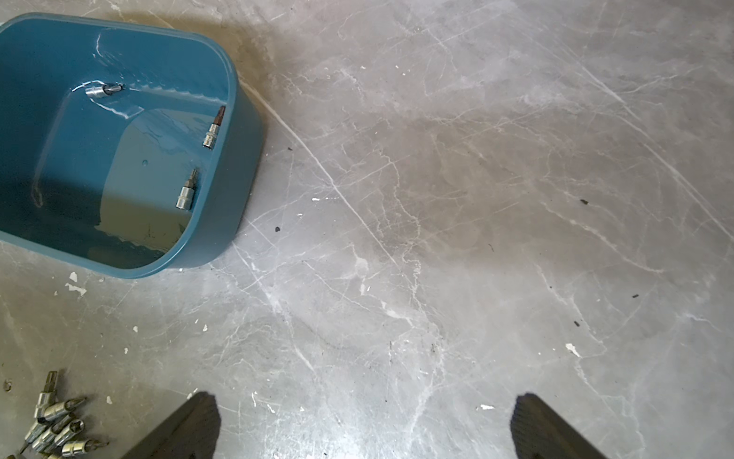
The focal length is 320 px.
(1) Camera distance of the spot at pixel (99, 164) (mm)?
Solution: 295mm.
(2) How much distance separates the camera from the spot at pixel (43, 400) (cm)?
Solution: 25.7cm.
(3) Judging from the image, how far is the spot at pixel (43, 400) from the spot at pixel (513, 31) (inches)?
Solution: 19.0in.
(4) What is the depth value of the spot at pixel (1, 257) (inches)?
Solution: 11.7in.
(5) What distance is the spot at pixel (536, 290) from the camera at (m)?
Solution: 0.228m.
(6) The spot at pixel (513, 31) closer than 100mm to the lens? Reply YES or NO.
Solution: NO.
